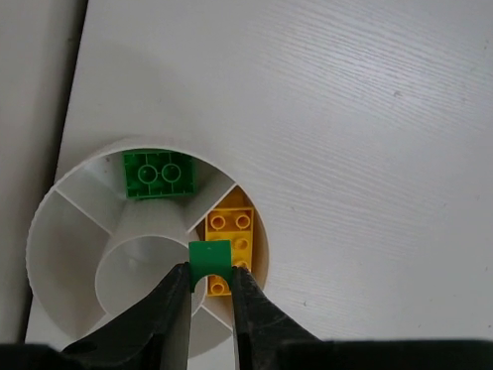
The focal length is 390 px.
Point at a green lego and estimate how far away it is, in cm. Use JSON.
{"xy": [156, 173], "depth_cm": 26.4}
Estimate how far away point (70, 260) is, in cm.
28.1
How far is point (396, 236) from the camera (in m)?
0.364
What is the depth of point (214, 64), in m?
0.292
